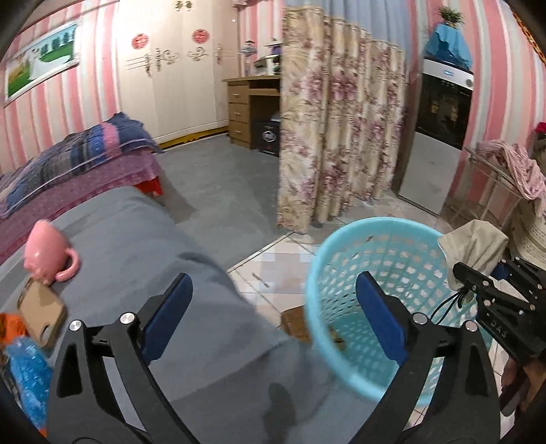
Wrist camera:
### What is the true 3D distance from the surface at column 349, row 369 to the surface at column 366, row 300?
3.1 inches

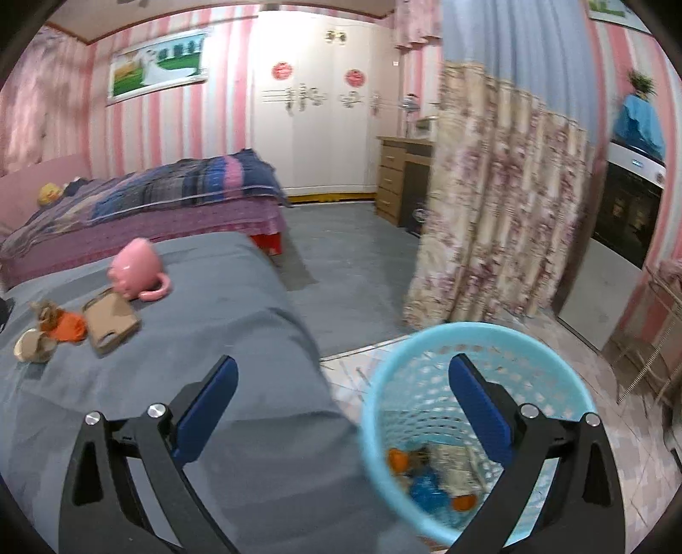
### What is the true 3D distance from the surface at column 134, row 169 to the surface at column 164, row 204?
88.5 inches

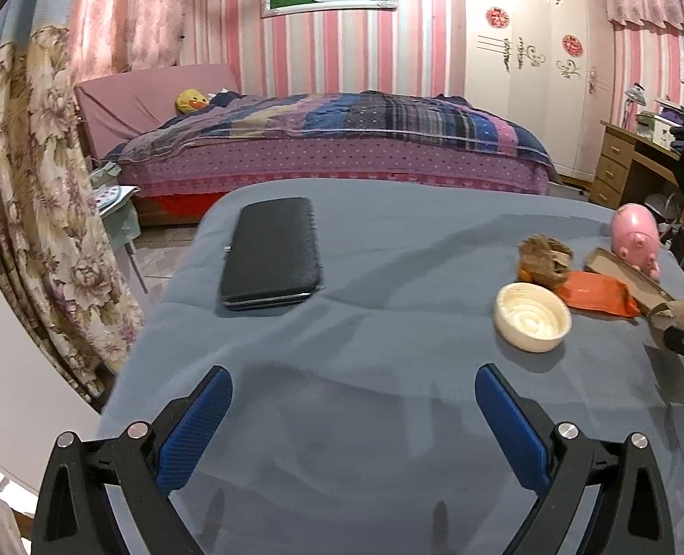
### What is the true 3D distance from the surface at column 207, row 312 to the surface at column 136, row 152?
57.8 inches

